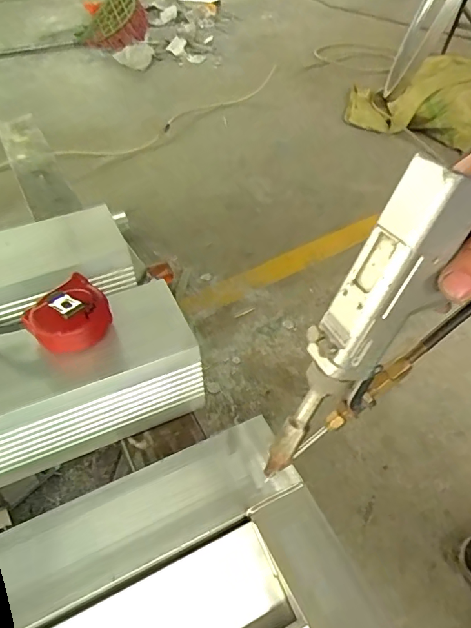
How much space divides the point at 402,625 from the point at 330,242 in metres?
0.972

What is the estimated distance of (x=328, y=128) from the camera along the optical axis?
198.5 centimetres

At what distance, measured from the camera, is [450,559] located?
2.648 feet

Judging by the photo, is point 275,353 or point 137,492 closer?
point 137,492

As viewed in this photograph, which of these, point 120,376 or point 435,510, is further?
point 435,510

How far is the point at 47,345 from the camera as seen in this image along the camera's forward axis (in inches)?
15.64

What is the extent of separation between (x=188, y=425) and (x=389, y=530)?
1.737ft

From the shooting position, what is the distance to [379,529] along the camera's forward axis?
0.803m

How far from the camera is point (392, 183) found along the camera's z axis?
1.656 metres

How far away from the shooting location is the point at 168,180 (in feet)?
5.645

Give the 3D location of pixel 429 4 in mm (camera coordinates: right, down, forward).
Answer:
(971, -1553, 2312)

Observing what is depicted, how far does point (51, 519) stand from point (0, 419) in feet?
0.287

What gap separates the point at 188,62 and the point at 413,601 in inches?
104.33

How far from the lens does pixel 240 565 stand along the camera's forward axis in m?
0.336

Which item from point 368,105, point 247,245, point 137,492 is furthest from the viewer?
point 368,105

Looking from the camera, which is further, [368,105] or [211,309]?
[368,105]

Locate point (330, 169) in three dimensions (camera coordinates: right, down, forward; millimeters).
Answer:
(347, -532, 1694)

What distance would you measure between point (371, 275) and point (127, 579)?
26.3 cm

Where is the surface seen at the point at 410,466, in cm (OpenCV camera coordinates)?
(34.0, 29.7, 90.0)

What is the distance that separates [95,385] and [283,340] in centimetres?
79.4

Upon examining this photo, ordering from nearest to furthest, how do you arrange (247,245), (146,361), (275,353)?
(146,361) < (275,353) < (247,245)

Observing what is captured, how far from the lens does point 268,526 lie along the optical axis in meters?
0.344

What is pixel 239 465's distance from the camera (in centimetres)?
37.4
